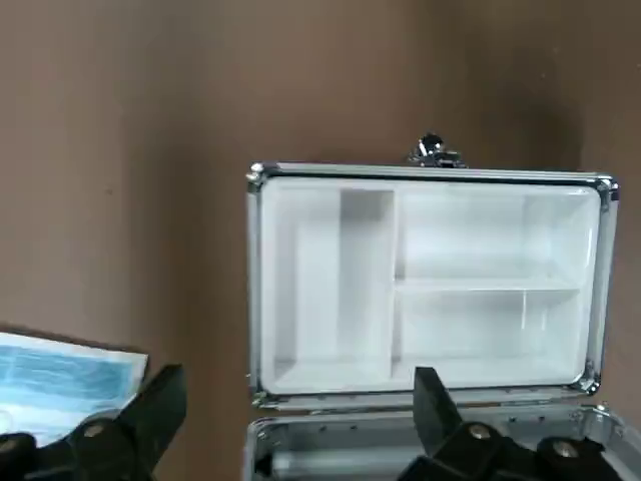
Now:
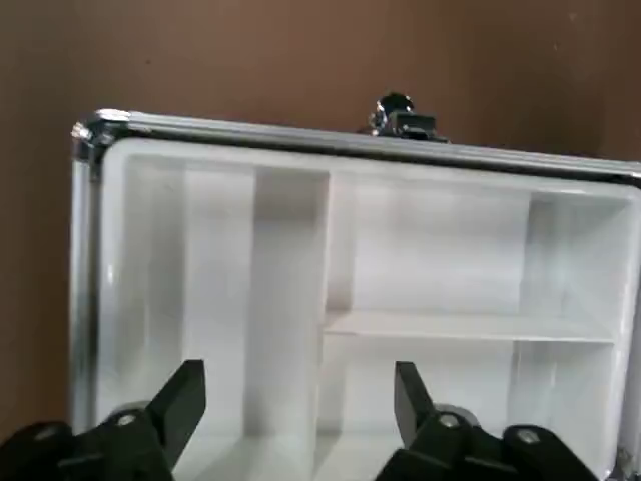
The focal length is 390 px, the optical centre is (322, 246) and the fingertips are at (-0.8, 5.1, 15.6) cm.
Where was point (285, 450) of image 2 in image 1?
[365, 370]
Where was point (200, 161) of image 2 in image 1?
[316, 188]
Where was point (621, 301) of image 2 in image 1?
[584, 262]
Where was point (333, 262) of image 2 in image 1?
[397, 247]
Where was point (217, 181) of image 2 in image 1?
[320, 198]
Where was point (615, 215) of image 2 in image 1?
[579, 205]
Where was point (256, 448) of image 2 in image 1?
[347, 368]
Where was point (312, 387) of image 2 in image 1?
[384, 330]
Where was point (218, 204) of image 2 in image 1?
[319, 210]
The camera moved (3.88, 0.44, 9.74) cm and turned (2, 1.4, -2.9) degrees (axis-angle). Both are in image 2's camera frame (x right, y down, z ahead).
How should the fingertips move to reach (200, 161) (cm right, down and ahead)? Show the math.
In image 1: (316, 188)
Lens distortion: small
With the camera's turn undone = (316, 188) rotated by (-2, -1.4, 2.9) degrees = (309, 201)
Shift in x = 309 - 200 = 109 px
Pixels from centre = 309 - 322 = -13 px
Depth = (focal length · move right - pixels from centre · move ahead) / shift = (390 · 3.88 - (-13) · 9.74) / 109 = (1513.2 - (-126.62)) / 109 = 1639.82 / 109 = 15.0 cm
Right of the camera = (x - centre x) · depth / focal length = (200 - 322) · 15.0 / 390 = -4.7 cm
Down from the camera = (y - centre y) · depth / focal length = (161 - 246) · 15.0 / 390 = -3.3 cm
From the fingertips = (right, down, depth) - fingertips = (-4.7, -3.3, 15.0) - (-0.8, 5.1, 15.6) = (-3.9, -8.4, -0.6) cm
Would closing now pinch that exact spot? no
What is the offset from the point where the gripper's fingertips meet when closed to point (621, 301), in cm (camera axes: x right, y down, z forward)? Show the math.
In image 1: (584, 262)
Lens distortion: small
With the camera's turn undone = (584, 262) rotated by (-2, -1.4, 2.9) degrees = (570, 288)
Shift in x = 570 - 621 = -51 px
Pixels from centre = 570 - 322 = 248 px
Depth = (focal length · move right - pixels from centre · move ahead) / shift = (390 · 3.88 - 248 · 9.74) / (-51) = (1513.2 - 2415.52) / (-51) = -902.32 / (-51) = 17.7 cm
Right of the camera ≈ 13.7 cm
Down from the camera ≈ 2.5 cm
From the fingertips = (right, down, depth) - fingertips = (13.7, 2.5, 17.7) - (-0.8, 5.1, 15.6) = (14.5, -2.6, 2.1) cm
Would closing now pinch that exact spot? no
